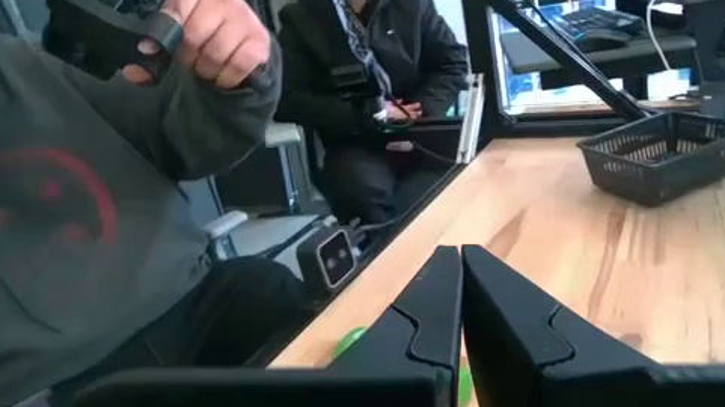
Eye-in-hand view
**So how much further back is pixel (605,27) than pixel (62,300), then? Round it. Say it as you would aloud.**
Seventeen inches.

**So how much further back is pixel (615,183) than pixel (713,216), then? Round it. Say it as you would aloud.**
Three inches.

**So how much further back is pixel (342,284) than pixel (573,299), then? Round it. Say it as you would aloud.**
Four inches.

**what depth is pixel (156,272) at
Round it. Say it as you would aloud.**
Twenty-six inches.

